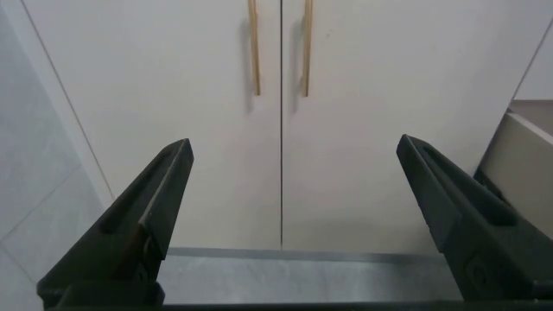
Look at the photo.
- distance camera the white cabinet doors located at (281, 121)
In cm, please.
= 53.2
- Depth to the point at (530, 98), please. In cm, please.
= 49.1
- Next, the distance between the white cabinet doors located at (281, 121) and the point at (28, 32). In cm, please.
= 44.9
